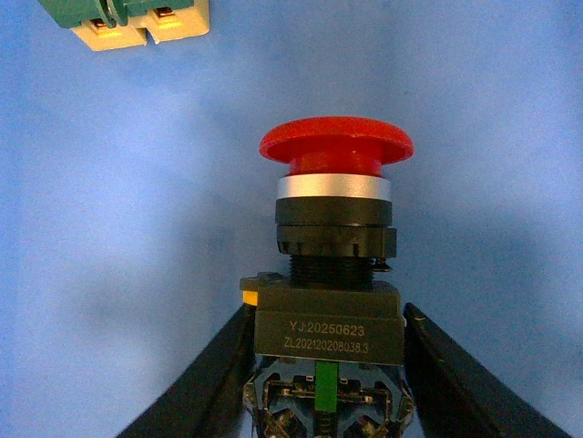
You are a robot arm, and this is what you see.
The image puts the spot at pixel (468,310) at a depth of 104 millimeters.
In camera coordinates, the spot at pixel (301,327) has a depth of 78 millimeters.
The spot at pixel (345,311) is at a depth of 78 millimeters.
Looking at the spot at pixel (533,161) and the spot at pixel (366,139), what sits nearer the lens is the spot at pixel (366,139).
